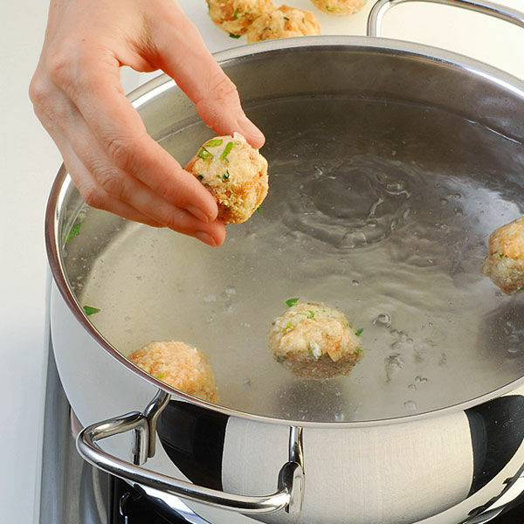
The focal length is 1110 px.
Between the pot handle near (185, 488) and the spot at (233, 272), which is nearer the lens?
The pot handle near (185, 488).
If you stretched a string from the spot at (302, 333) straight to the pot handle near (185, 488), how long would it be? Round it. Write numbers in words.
Sixteen centimetres.
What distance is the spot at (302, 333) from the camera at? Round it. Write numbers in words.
Sixty centimetres.
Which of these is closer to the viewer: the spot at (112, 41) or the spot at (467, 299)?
The spot at (112, 41).
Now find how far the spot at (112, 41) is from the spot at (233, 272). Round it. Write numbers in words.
Eighteen centimetres.
